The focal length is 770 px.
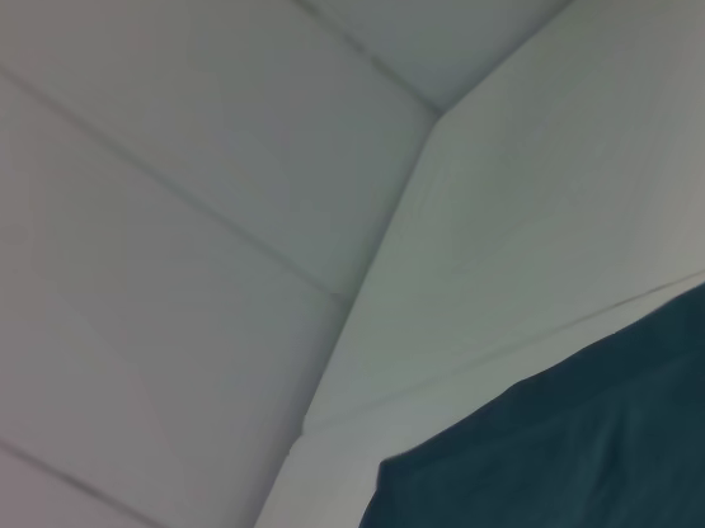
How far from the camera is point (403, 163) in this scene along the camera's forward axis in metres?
1.24

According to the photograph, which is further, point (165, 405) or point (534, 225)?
point (165, 405)

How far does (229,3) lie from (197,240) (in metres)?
0.37

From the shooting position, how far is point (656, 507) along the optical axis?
1.318 ft

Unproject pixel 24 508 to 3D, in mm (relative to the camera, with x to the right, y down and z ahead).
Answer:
(-357, 267, 856)

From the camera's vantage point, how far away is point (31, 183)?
3.155ft

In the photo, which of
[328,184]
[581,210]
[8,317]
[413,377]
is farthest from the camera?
[328,184]

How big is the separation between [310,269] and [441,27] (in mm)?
412

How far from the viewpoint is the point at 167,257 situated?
39.91 inches

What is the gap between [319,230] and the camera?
1131 millimetres

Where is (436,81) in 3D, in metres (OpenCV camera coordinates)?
(0.135, -0.293, 1.239)

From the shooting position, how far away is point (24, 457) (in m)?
0.87

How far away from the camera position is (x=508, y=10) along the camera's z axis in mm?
1095

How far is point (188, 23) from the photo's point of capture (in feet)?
3.67

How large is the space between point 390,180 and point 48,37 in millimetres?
517

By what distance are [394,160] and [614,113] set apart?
0.53 metres

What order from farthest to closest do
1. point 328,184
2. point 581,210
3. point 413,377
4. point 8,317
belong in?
point 328,184
point 8,317
point 413,377
point 581,210

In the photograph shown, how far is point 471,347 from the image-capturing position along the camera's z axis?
69.9 centimetres

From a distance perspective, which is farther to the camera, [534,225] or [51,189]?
[51,189]

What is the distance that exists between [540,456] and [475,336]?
0.20 metres

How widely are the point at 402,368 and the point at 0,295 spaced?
473 mm

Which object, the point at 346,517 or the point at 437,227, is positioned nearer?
the point at 346,517

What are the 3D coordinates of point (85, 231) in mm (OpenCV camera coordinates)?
(-331, -40, 975)
